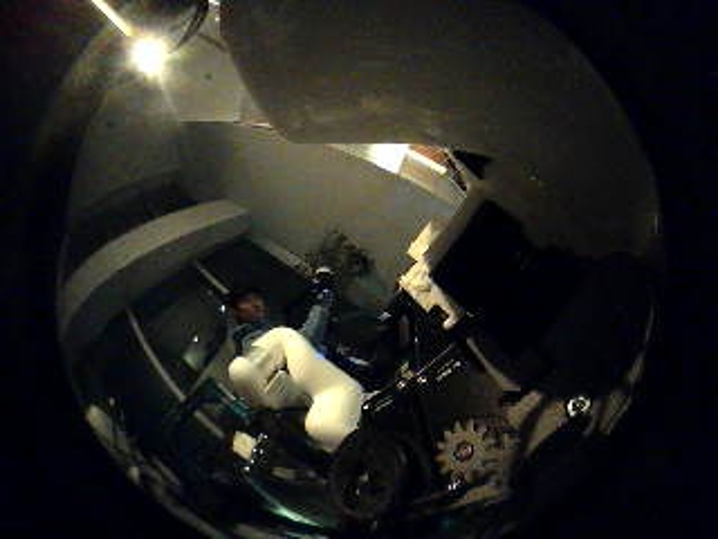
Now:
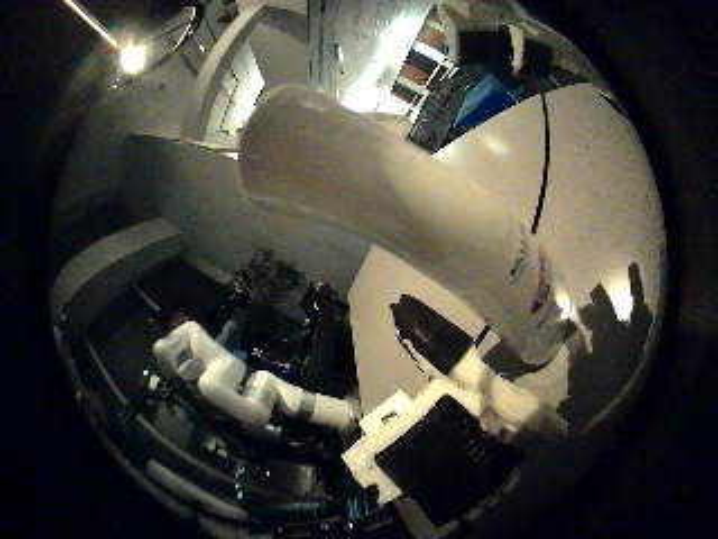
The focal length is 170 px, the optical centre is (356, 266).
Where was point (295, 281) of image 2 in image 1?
[364, 268]
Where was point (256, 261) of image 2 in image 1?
[327, 245]
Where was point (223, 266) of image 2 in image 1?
[292, 249]
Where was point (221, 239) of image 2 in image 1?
[289, 221]
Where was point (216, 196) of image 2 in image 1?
[284, 178]
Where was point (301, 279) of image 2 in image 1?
[371, 266]
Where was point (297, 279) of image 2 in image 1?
[366, 266]
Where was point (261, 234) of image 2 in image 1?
[332, 217]
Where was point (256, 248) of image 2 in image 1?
[327, 231]
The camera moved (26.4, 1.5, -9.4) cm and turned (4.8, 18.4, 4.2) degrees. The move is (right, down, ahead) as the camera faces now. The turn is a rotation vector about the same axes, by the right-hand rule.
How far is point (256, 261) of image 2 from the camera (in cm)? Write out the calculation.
Match in image 1: (327, 245)
Lens distortion: too large to triangulate
Depth ~ 220.3 cm
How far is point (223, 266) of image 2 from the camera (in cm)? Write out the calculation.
Match in image 1: (292, 249)
Lens distortion: too large to triangulate
Depth ~ 243.8 cm
